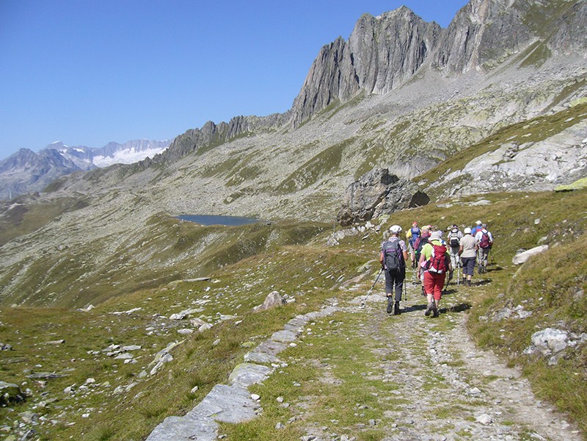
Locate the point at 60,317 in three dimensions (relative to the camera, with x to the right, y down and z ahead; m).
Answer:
(-20.38, 8.44, 32.00)

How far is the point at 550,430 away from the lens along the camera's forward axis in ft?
21.3

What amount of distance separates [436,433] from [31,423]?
14.0m

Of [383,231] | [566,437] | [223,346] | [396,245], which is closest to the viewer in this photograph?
[566,437]

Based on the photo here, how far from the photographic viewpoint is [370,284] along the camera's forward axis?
2305 centimetres

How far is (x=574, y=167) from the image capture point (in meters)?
47.0

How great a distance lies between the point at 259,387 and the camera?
9164mm

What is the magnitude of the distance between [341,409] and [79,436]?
28.6 feet

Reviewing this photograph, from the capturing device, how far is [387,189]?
56.8 m

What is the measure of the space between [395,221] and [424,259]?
25.3m

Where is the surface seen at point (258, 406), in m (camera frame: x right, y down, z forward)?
(-0.79, 4.24, 8.34)

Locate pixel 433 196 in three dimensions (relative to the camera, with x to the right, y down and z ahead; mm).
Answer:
(23389, -3990, 61219)

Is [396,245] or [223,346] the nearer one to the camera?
[223,346]

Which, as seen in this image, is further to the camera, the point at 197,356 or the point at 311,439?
the point at 197,356

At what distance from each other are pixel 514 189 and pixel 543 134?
56.1 feet

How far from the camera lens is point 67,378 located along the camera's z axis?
17016mm

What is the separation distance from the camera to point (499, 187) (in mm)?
52344

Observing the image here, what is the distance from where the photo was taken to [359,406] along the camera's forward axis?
8.02m

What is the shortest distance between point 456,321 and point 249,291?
21.1 m

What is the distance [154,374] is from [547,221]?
1073 inches

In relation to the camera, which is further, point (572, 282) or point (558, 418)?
point (572, 282)

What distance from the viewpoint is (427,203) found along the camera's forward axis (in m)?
53.9

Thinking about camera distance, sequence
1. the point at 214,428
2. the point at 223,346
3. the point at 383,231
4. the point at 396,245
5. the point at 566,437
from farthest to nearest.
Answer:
the point at 383,231
the point at 396,245
the point at 223,346
the point at 214,428
the point at 566,437
